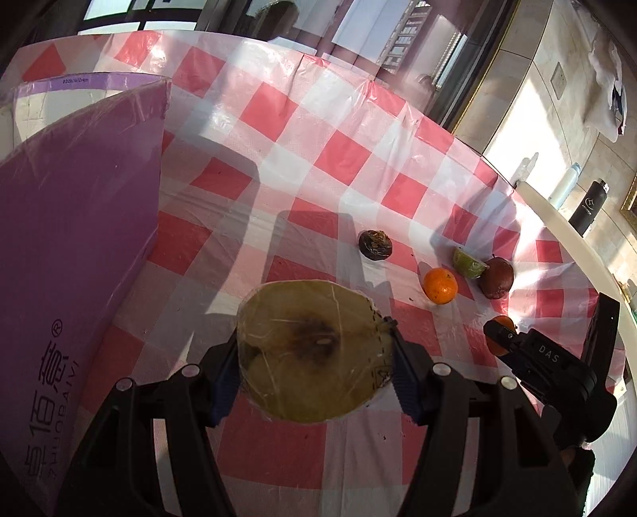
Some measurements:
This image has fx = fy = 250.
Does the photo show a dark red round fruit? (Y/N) Y
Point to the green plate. not in frame
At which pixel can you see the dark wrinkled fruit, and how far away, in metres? x=374, y=244, 0.253 m
